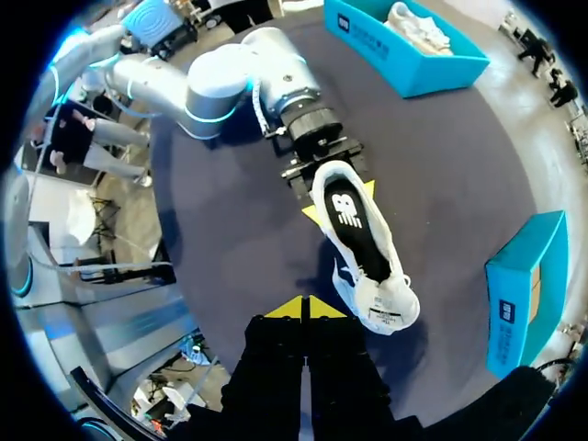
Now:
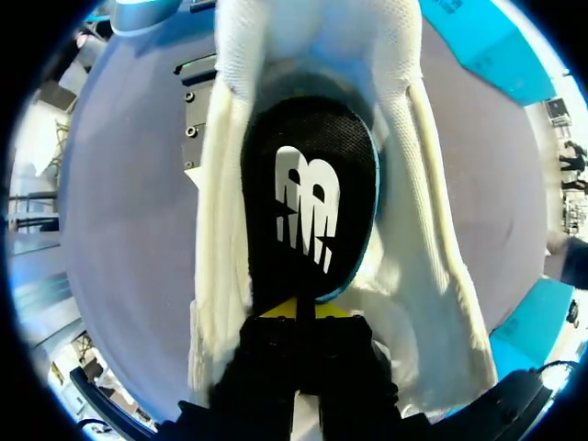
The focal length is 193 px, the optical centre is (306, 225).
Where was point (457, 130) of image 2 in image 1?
[402, 152]
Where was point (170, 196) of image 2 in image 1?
[281, 223]
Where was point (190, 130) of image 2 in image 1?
[297, 197]
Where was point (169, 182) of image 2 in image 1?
[279, 217]
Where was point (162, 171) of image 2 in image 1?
[273, 213]
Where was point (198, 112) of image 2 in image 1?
[298, 191]
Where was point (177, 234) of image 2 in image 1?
[289, 238]
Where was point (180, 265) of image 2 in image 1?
[292, 251]
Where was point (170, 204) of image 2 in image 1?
[282, 226]
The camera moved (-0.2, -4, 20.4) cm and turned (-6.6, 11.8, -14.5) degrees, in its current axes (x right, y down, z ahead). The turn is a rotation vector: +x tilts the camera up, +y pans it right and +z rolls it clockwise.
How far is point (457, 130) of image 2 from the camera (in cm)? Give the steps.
Same point in image 1: (402, 152)
Lens distortion: too large to triangulate
Depth ≈ 13.4 cm
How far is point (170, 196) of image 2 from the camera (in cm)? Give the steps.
Same point in image 1: (281, 223)
Lens distortion: too large to triangulate
Depth ≈ 11.9 cm
